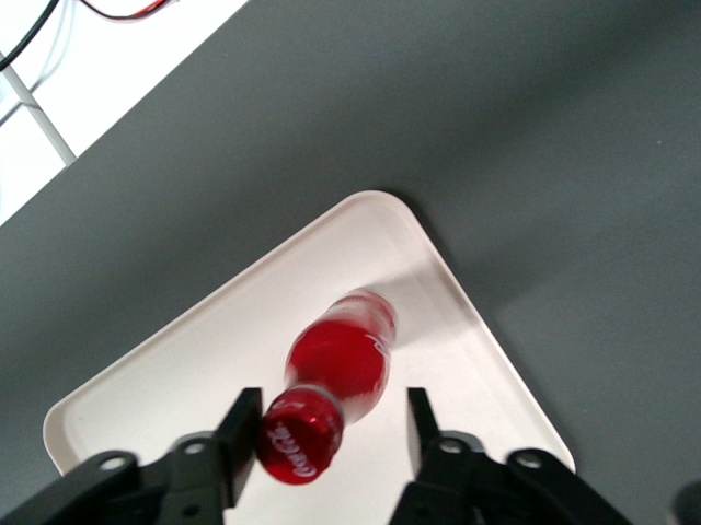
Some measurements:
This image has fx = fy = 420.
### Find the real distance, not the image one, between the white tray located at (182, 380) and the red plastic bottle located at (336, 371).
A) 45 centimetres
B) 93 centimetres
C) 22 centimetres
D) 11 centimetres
C) 22 centimetres

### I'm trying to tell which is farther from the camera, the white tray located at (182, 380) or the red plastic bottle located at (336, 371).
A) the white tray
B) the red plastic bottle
A) the white tray

